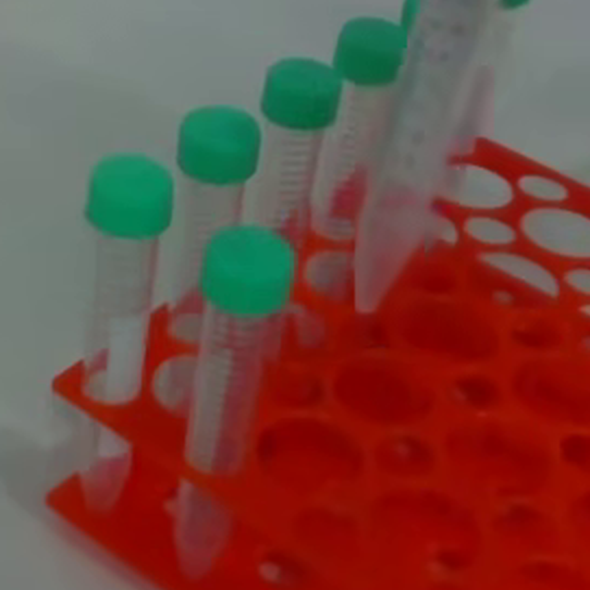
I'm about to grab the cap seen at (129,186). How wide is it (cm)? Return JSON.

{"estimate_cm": 1.9}

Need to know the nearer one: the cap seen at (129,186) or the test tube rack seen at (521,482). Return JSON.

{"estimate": "cap"}

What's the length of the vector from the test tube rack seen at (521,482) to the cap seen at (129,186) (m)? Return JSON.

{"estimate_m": 0.142}

